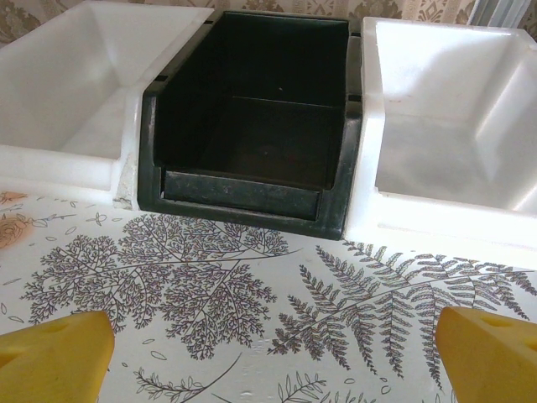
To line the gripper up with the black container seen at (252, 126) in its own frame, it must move 0.9 cm up.
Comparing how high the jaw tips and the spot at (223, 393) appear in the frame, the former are higher.
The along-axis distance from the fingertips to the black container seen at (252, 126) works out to 22.1 cm.
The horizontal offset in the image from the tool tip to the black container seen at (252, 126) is 1.6 cm to the left.
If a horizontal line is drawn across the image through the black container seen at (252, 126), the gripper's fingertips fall below it.
